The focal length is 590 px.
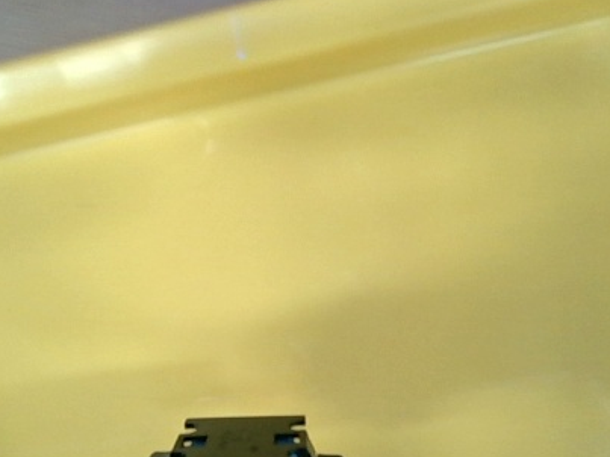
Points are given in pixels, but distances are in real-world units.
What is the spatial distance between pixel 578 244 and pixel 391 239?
67mm

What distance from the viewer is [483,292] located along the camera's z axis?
21.3 centimetres

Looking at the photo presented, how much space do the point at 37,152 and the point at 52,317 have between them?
5.9 centimetres

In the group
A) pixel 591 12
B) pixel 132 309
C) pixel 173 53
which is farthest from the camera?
pixel 132 309

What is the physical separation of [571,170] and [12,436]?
0.23 metres

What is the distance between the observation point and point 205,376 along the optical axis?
21.7 centimetres

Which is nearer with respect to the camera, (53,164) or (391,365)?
(53,164)

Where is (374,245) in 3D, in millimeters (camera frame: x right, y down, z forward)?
(24, 6, 206)

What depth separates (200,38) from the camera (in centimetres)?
16.6

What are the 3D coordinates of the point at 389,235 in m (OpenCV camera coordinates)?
(0.029, 0.003, 0.205)

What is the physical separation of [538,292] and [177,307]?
13.1 centimetres

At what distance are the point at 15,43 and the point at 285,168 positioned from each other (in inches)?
3.61

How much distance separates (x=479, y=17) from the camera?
0.18 meters

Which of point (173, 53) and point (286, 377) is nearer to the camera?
point (173, 53)

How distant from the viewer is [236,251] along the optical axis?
0.670ft

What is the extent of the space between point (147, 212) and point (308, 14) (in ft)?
0.27

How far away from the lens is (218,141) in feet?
0.64

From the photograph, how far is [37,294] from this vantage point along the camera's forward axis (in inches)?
8.05

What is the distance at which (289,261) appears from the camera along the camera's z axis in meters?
0.21

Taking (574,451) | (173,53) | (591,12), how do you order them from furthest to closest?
(574,451), (591,12), (173,53)

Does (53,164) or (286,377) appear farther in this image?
(286,377)

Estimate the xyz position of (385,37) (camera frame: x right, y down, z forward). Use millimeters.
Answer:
(24, -57, 179)

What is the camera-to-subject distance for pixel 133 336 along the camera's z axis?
21.1cm
